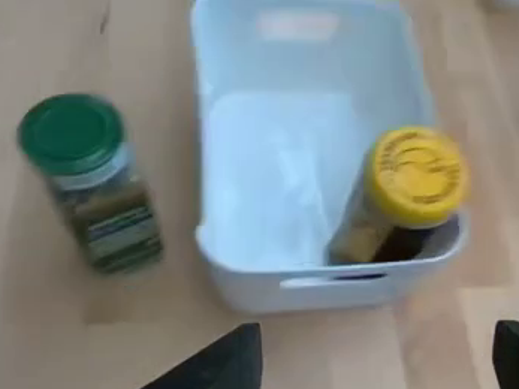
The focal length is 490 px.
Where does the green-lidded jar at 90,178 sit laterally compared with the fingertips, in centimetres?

Best guess: 12cm left.

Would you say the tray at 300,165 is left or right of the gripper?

Left.

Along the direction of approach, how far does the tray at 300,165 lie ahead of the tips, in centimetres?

About 26cm along the axis.

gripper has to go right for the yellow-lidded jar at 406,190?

yes

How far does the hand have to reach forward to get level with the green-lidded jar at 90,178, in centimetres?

I'd say 12cm.

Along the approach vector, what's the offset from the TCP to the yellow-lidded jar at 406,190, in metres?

About 0.12m, forward only.

